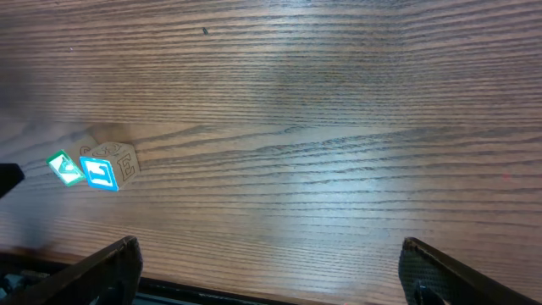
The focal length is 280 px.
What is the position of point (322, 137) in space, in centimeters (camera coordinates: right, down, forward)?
(3.8, -1.0, 19.7)

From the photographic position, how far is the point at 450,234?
0.208 m

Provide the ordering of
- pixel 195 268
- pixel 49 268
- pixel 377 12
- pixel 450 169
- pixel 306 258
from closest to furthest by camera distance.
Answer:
pixel 377 12
pixel 450 169
pixel 306 258
pixel 195 268
pixel 49 268

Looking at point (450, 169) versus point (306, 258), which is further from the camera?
point (306, 258)

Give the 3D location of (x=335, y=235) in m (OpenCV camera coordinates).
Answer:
(0.057, 0.072, 0.235)

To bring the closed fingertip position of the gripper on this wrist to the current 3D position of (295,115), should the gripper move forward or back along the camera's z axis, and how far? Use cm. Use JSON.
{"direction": "forward", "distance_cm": 9.9}

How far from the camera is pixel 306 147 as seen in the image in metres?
0.203

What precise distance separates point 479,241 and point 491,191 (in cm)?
4.5

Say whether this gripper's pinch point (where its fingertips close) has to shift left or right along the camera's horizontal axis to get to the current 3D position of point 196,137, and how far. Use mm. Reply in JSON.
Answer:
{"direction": "left", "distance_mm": 58}

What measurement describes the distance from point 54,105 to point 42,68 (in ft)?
0.107

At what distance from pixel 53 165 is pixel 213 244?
15.9 cm

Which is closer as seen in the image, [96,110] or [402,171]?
[402,171]

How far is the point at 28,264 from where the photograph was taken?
1.234 ft

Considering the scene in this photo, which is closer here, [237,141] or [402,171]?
[402,171]

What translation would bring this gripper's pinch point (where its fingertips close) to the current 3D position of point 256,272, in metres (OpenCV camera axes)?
(-0.013, 0.089, 0.187)

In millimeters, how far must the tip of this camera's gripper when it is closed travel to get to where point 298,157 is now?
120

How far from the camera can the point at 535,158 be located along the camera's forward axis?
170mm

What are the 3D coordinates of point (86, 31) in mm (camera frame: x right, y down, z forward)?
(-136, -89, 203)

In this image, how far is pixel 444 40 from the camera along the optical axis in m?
0.152

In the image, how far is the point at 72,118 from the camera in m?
0.245

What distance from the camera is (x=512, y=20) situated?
0.142m

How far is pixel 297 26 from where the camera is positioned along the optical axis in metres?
0.167

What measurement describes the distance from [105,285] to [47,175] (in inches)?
11.43

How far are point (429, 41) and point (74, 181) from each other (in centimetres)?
28.9

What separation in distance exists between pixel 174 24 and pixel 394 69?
0.476 ft

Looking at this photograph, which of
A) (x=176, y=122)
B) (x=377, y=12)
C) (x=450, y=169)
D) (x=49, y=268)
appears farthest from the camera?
(x=49, y=268)

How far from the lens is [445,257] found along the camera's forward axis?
75 millimetres
